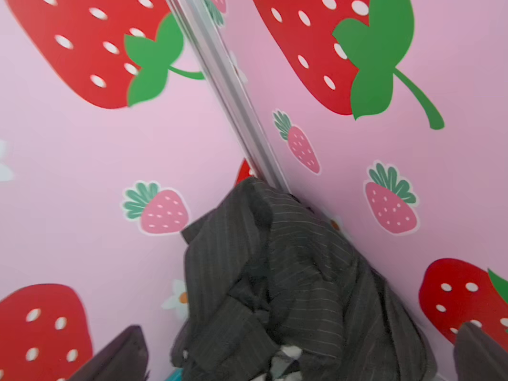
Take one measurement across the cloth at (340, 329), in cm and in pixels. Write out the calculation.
Real span ~ 33.3 cm
Edges: (186, 278), (434, 360)
Span in pixels = sqrt((434 - 186)**2 + (360 - 278)**2) = 261 px
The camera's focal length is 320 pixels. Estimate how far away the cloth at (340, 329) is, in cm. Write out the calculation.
Distance from the camera = focal length * real span / span in pixels = 320 * 33.3 / 261 = 40.8 cm
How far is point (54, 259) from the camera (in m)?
0.396
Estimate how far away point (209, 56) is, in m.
0.422
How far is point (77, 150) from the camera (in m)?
0.385
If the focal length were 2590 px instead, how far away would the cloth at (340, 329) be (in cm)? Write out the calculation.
Distance from the camera = focal length * real span / span in pixels = 2590 * 33.3 / 261 = 330.4 cm
